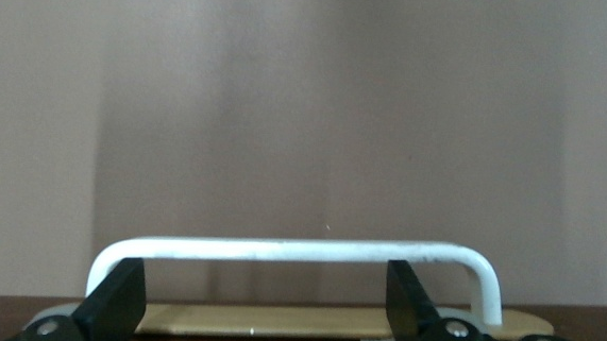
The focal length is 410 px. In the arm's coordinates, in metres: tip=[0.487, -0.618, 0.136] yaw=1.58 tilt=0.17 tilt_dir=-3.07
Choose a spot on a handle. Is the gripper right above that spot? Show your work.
Handle: pixel (289, 250)
Going straight down, the gripper lands at: (280, 224)
Gap right in the image ≈ 0.010 m
Gap up in the image ≈ 0.010 m (as if seen from straight overhead; perspective puts the point's pixel below the landing spot)
Image right, in the arm's axes = (cos(yaw), sin(yaw)) = (cos(1.58), sin(1.58)) = (-0.009, 1.000)
Image up, in the arm's axes = (-sin(yaw), cos(yaw)) = (-1.000, -0.009)
Move = gap right * image right + gap up * image up = 0.010 * (-0.009, 1.000) + 0.010 * (-1.000, -0.009) = (-0.010, 0.010) m
Target = tip + move = (0.487, -0.618) + (-0.010, 0.010) = (0.477, -0.608) m
Distance to move = sqrt((-0.010)^2 + 0.010^2) = 0.014 m
Lined up (within 0.02 m)? 0.014 < 0.02, so yes
